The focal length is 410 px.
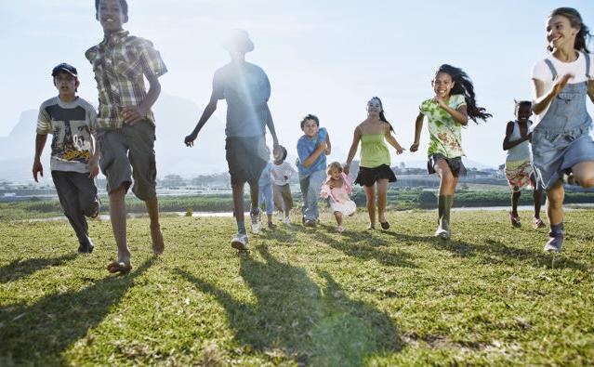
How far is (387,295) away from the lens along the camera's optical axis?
3211 mm

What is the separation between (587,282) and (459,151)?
3.21 meters

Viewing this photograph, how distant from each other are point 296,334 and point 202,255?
2.99m

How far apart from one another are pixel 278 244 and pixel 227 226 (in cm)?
332

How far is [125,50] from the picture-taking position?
4.28 m

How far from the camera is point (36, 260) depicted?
16.1ft

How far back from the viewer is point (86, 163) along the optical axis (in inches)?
219

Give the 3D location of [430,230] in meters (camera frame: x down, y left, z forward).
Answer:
(0.87, -2.46, 7.61)

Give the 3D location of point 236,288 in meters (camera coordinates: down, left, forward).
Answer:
(0.87, 0.50, 3.44)

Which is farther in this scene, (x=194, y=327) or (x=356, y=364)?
(x=194, y=327)

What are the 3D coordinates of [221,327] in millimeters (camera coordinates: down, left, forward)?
(883, 461, 2535)

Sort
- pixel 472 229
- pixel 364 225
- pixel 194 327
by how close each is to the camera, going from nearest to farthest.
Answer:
pixel 194 327 < pixel 472 229 < pixel 364 225

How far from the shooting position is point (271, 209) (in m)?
9.62

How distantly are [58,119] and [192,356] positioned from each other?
4.46 m

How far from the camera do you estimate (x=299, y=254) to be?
17.2 feet

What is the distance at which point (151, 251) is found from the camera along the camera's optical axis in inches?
218

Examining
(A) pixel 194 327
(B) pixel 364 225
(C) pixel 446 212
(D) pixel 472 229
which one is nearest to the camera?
(A) pixel 194 327

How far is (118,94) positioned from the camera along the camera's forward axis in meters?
4.29

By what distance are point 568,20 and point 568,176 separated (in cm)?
166

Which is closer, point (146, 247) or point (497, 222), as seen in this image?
point (146, 247)

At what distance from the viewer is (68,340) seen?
7.59 feet

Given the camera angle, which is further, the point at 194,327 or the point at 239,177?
the point at 239,177

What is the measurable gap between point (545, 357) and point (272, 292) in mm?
1901
